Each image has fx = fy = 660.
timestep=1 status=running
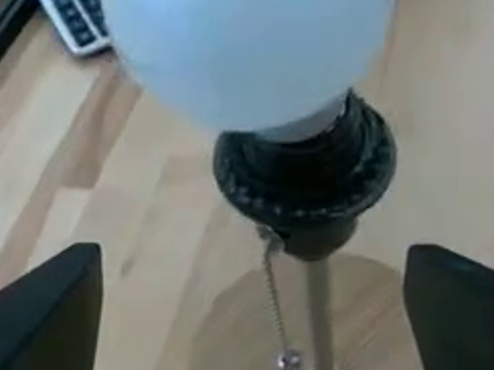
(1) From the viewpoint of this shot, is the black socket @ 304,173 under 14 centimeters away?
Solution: no
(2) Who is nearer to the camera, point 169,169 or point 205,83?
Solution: point 205,83
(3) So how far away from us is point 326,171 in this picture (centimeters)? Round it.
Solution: 19
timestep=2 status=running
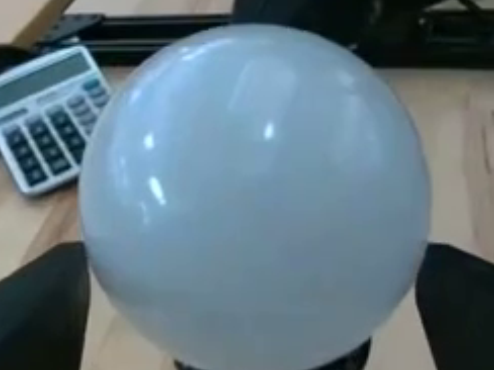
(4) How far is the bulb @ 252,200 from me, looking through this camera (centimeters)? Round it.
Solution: 9
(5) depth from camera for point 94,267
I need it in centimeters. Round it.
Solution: 11
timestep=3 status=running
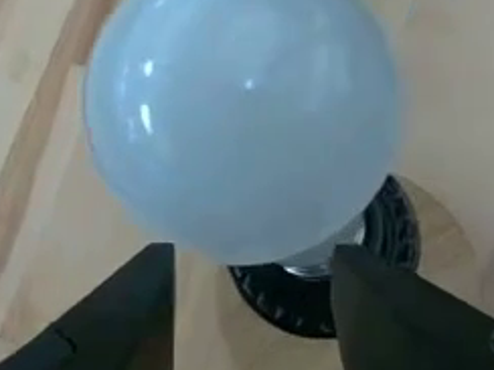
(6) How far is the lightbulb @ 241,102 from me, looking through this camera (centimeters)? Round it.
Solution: 10
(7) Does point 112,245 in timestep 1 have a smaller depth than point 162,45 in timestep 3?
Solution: no
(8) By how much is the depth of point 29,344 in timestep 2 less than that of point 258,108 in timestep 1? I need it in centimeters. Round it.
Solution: 6
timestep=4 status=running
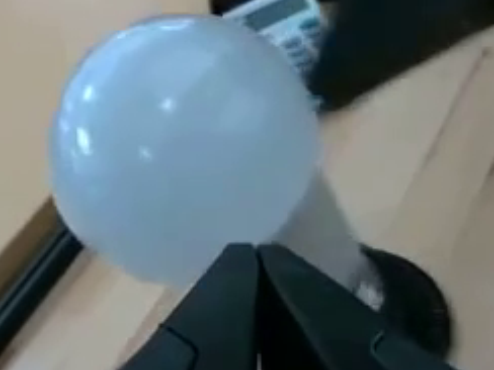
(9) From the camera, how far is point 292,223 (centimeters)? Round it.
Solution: 11
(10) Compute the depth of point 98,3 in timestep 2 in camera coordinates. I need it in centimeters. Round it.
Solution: 82
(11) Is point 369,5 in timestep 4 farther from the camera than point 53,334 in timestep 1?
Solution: yes
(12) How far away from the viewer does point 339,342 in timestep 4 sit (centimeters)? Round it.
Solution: 7
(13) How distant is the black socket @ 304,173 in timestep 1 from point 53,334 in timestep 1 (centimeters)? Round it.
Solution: 12
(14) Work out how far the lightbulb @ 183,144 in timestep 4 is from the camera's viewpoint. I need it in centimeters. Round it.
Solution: 11
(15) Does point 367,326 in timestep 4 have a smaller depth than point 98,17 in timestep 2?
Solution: yes
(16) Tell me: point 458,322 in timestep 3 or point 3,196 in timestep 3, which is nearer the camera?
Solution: point 458,322 in timestep 3
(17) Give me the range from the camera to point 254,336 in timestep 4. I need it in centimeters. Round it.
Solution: 7
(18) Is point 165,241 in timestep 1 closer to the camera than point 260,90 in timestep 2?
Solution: no
